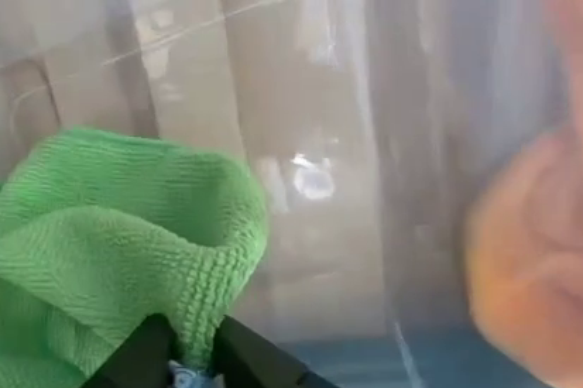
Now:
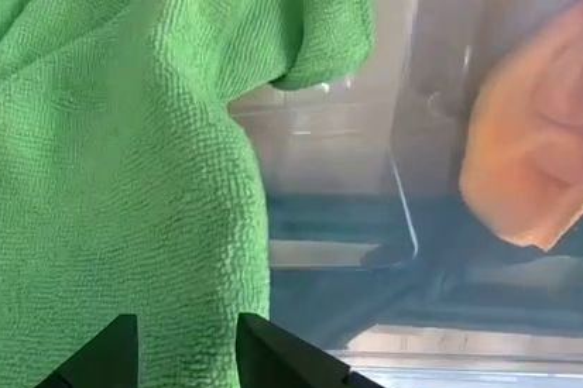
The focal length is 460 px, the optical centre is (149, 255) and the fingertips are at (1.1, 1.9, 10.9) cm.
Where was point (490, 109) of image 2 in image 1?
[484, 243]
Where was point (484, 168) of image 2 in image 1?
[495, 301]
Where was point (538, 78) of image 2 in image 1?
[527, 205]
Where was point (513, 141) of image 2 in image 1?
[518, 272]
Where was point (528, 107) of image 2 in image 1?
[524, 238]
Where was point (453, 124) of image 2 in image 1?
[449, 257]
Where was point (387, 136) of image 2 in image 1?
[380, 285]
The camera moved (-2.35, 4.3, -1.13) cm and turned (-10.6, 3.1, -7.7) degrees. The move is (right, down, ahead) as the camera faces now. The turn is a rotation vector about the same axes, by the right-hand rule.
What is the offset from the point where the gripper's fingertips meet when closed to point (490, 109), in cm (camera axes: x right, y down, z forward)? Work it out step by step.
Match in image 1: (484, 243)
Lens distortion: small
With the camera's turn undone = (484, 243) rotated by (10.6, -3.1, 7.7) degrees = (456, 202)
Parallax in y = 202 - 109 = 93 px
Pixels from centre = 202 - 255 = -53 px
Depth = (focal length · move down - pixels from centre · move ahead) / parallax = (460 · 4.3 - (-53) · (-1.13)) / 93 = (1978 - 59.89) / 93 = 1918.11 / 93 = 20.6 cm
Right of the camera ≈ 15.5 cm
Down from the camera ≈ -6.6 cm
From the fingertips = (right, down, depth) - fingertips = (15.5, -6.6, 20.6) - (1.1, 1.9, 10.9) = (14.4, -8.5, 9.7) cm
Would closing now pinch that exact spot? no
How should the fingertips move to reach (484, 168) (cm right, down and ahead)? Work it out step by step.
Match in image 1: (495, 301)
Lens distortion: small
With the camera's turn undone = (495, 301) rotated by (10.6, -3.1, 7.7) degrees = (451, 258)
Parallax in y = 258 - 168 = 90 px
Pixels from centre = 258 - 255 = 3 px
Depth = (focal length · move down - pixels from centre · move ahead) / parallax = (460 · 4.3 - 3 · (-1.13)) / 90 = (1978 - (-3.39)) / 90 = 1981.39 / 90 = 22.0 cm
Right of the camera ≈ 16.2 cm
Down from the camera ≈ -4.2 cm
From the fingertips = (right, down, depth) - fingertips = (16.2, -4.2, 22.0) - (1.1, 1.9, 10.9) = (15.1, -6.1, 11.1) cm
Would closing now pinch that exact spot? no
